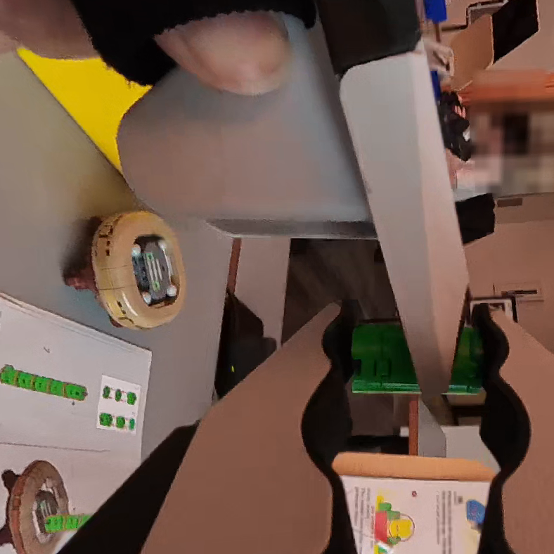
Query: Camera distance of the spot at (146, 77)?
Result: about 0.120 m
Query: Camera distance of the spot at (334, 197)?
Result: about 0.109 m
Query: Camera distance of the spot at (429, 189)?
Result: about 0.101 m
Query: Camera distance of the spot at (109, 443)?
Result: about 0.538 m
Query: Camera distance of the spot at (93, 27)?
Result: about 0.112 m
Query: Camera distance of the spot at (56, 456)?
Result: about 0.483 m
